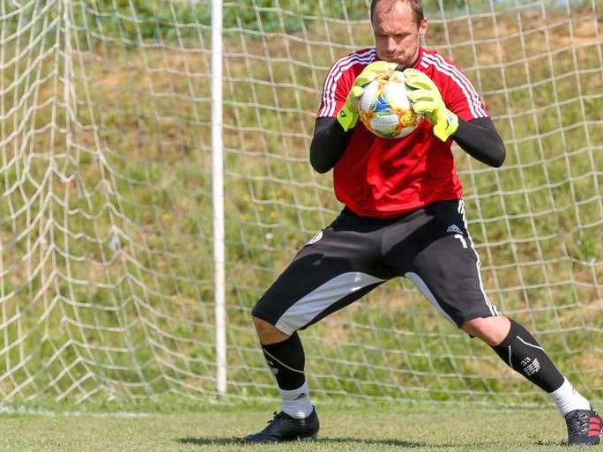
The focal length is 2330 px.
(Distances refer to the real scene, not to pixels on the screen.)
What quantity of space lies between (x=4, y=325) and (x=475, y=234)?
15.5 feet

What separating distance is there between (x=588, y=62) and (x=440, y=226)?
1202 centimetres

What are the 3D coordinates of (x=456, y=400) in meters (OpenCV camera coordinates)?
(1.11, 1.25, 16.80)

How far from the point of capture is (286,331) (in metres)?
10.9

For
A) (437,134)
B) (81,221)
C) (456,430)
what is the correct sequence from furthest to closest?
(81,221) → (456,430) → (437,134)

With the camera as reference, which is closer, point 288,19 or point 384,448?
point 384,448

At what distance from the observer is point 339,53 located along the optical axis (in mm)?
22361

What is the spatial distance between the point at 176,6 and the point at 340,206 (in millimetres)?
2394

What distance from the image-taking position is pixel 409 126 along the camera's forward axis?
9.58 meters

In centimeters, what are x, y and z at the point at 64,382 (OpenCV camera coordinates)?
(-192, 127, 1884)

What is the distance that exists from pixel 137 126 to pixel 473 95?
47.4ft

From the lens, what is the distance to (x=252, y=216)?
21652 mm

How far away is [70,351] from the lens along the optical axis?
19373 millimetres

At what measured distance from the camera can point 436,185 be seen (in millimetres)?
10621

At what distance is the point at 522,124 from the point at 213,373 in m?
4.61

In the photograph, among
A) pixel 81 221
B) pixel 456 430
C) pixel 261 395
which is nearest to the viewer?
pixel 456 430

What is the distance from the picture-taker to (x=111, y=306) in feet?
67.2

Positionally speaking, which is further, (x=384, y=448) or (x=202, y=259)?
(x=202, y=259)

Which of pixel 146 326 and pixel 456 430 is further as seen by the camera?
pixel 146 326

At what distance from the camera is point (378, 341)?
18738mm

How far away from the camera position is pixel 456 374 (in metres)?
17.5

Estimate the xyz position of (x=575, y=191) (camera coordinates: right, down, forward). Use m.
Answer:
(2.46, -0.31, 20.99)

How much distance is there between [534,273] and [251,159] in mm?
4127
